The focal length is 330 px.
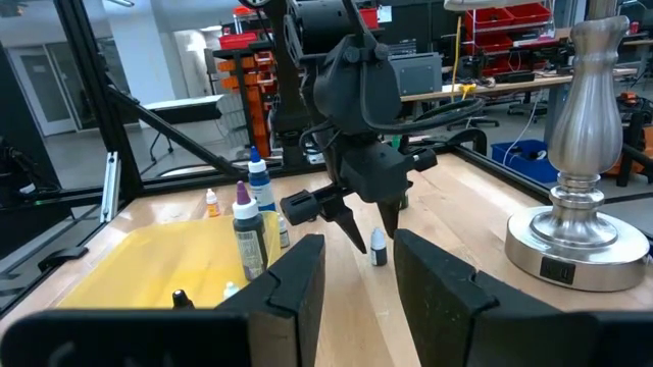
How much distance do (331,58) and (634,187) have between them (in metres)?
2.984

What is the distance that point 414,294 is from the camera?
8.6cm

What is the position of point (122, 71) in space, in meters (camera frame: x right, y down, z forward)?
(-2.637, -1.457, 4.163)

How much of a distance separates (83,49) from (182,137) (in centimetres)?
23.3

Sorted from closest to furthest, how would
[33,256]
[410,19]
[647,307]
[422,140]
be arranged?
1. [647,307]
2. [422,140]
3. [33,256]
4. [410,19]

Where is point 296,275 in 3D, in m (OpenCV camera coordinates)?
(-0.007, 0.020, 0.071)

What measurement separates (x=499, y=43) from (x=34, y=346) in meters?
4.342

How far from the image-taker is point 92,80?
2.079ft

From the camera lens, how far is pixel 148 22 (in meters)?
4.022

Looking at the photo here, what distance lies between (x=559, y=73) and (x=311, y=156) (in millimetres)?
2713

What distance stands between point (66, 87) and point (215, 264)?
5141 millimetres

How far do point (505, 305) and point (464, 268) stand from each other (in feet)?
0.054

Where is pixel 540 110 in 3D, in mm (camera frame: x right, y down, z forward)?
(2459, -869, 3773)

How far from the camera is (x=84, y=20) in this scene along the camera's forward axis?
0.608 metres

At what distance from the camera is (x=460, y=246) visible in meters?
0.414

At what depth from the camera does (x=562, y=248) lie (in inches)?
13.13

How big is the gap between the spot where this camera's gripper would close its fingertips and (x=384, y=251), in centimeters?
29.4

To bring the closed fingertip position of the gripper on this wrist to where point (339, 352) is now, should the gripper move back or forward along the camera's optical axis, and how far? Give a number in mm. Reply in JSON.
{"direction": "forward", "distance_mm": 173}

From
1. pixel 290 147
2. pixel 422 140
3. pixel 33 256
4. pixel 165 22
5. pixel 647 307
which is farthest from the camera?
pixel 165 22

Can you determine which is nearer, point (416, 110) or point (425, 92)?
point (425, 92)

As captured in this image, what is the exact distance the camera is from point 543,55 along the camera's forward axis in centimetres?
325.1

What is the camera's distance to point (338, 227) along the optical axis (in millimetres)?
493

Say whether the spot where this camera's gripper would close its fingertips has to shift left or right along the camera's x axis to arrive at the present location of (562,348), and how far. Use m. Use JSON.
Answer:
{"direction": "right", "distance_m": 0.019}

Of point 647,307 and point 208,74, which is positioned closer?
point 647,307

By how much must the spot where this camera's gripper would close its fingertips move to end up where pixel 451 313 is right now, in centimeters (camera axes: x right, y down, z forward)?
(1.5, 0.8, -4.1)

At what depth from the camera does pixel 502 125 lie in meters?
3.659

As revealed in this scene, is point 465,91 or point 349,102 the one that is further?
point 465,91
